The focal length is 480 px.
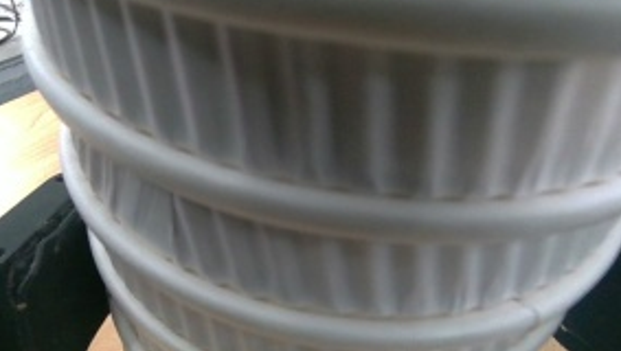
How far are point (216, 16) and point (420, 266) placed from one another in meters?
0.03

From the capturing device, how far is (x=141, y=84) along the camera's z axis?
0.120 ft

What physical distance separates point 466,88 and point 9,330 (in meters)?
0.07

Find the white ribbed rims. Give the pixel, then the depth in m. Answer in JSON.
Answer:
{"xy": [349, 262], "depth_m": 0.040}

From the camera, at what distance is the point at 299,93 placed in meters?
0.03

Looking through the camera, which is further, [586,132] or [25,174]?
[25,174]

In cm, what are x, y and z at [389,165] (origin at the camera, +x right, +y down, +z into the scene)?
(0.6, -0.1, 3.6)

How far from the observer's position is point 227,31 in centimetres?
3.2

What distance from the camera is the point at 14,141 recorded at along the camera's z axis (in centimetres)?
38.3

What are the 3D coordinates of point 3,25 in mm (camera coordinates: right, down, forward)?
(-1231, -603, 1863)

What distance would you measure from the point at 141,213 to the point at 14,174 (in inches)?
14.66

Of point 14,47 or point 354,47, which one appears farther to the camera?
point 14,47

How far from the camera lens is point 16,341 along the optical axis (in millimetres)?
64

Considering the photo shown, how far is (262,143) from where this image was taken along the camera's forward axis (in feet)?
0.12

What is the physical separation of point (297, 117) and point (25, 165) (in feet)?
1.30

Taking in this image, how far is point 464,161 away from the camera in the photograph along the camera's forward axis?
0.116 ft

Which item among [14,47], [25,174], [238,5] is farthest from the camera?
[14,47]

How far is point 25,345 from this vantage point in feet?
0.21
